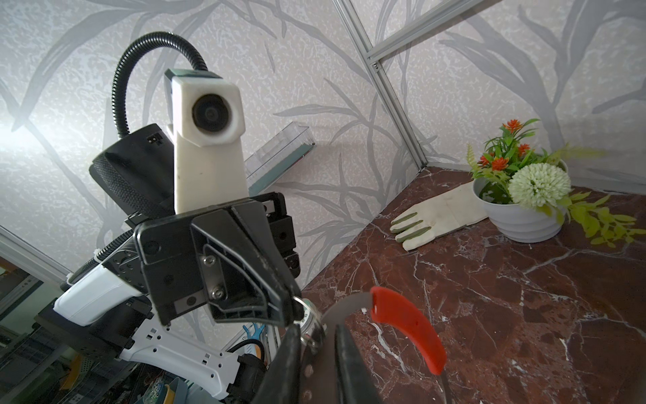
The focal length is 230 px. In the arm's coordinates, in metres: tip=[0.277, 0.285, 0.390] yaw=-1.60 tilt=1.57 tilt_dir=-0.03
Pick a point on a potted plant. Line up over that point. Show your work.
Potted plant: pixel (521, 178)
Going straight down, the gripper lands: below the image
Offset right in the image: about 0.237 m
Offset up in the image: about 0.252 m
Image right, in the arm's axes = (cos(yaw), sin(yaw)) = (cos(-1.60), sin(-1.60)) = (-0.029, -1.000)
Image up, in the arm's axes = (-sin(yaw), cos(yaw)) = (1.000, -0.029)
Move = offset right * image right + offset up * image up = 0.237 * (-0.029, -1.000) + 0.252 * (1.000, -0.029) = (0.245, -0.244) m
New position = tip + move = (0.277, 0.285) + (0.245, -0.244) = (0.522, 0.041) m
Distance to move = sqrt(0.245^2 + (-0.244)^2) = 0.346 m
Lined up to begin with (within 0.02 m)? 0.346 >= 0.02, so no
